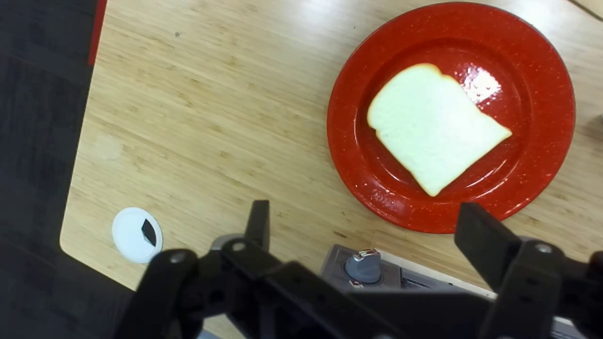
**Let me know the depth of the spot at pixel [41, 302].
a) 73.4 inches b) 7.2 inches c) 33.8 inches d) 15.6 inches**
a

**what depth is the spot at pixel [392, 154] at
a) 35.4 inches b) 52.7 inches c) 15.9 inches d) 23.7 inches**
c

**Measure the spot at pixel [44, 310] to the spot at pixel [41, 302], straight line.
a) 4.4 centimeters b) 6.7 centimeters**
a

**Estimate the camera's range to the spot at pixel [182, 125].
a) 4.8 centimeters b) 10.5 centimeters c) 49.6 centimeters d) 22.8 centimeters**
c

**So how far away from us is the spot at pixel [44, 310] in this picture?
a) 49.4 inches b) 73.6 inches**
b

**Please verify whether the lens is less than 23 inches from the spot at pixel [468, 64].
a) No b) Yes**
b

